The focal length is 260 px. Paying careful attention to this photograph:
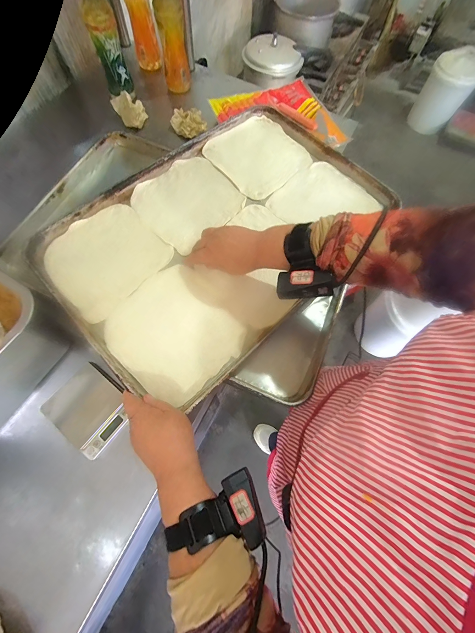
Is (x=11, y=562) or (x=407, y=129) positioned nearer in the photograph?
(x=11, y=562)

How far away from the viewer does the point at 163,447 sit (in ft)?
1.003

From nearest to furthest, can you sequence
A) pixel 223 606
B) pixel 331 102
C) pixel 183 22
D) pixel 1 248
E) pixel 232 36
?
pixel 223 606 → pixel 1 248 → pixel 183 22 → pixel 232 36 → pixel 331 102

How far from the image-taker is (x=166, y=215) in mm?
508

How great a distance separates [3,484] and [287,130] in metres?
0.856

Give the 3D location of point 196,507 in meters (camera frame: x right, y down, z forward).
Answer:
(-0.043, 0.201, 0.278)

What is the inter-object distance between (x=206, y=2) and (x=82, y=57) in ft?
2.324

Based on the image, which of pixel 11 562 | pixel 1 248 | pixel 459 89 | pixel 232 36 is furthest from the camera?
pixel 459 89

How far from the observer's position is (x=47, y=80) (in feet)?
2.441

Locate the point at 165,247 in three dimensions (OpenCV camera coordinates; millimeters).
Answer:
(-131, -126, 481)

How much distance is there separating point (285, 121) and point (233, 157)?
16.8cm

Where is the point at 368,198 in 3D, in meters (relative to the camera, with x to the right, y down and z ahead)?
(0.269, -0.242, 0.542)

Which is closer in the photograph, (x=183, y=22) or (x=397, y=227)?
(x=397, y=227)

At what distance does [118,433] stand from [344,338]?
1.185 meters

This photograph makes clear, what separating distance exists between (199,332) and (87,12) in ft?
2.516

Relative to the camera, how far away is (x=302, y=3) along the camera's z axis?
1435mm

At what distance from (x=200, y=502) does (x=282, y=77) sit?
1.630 meters

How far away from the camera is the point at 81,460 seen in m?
0.419

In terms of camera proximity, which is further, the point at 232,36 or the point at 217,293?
the point at 232,36

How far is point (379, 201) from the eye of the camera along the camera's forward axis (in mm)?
543

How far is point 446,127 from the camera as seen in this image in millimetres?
1986

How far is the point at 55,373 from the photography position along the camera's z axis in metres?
0.481

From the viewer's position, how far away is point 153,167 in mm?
526
